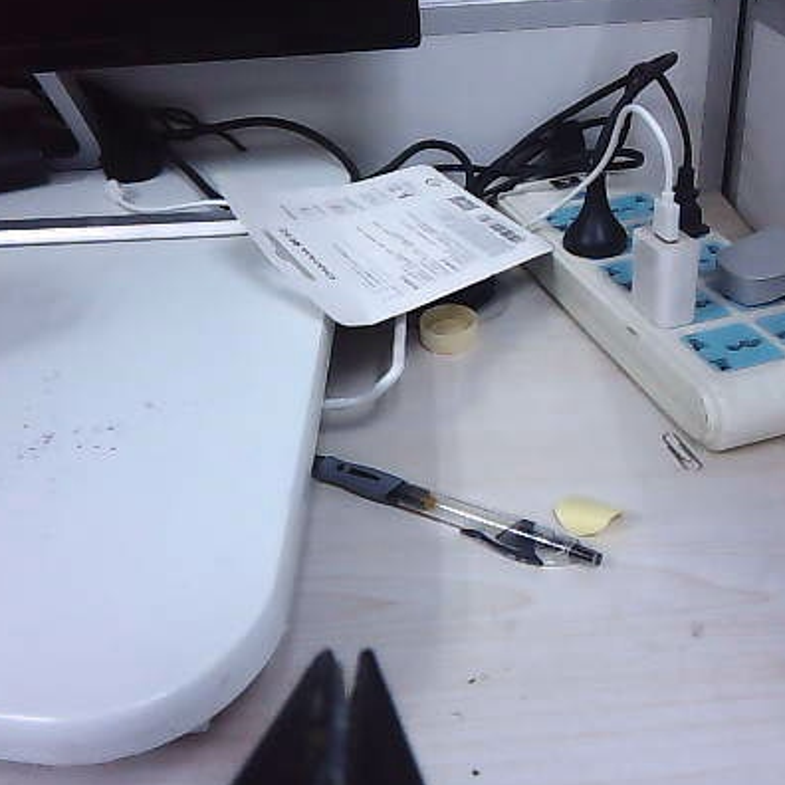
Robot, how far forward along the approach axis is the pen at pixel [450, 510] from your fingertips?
21.6 centimetres
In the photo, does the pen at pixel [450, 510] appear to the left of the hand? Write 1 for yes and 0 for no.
0
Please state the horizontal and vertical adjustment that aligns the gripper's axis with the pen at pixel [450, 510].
1.2 centimetres to the right, 18.4 centimetres down
